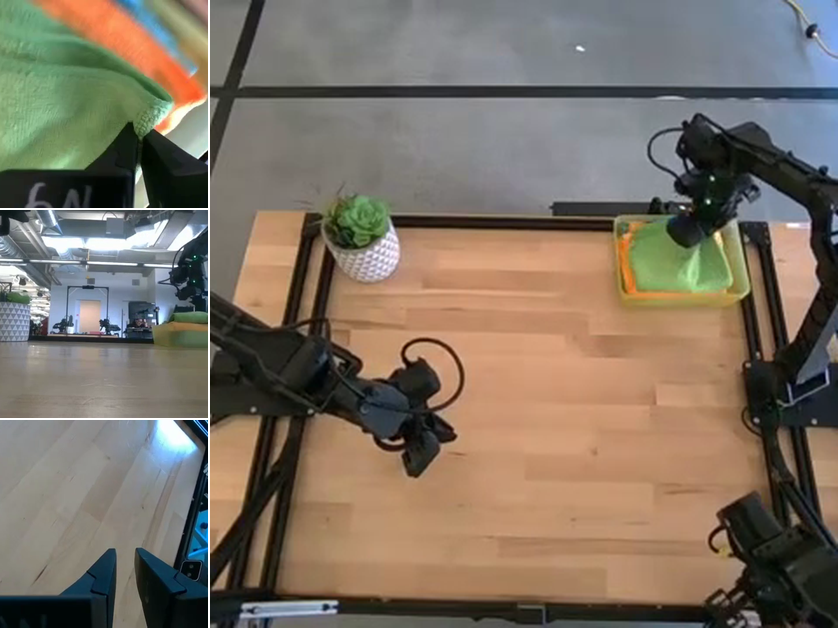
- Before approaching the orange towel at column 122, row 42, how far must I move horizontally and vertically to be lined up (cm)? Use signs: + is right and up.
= [-0.6, 5.1]
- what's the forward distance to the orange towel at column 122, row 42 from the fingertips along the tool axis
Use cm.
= 3.6
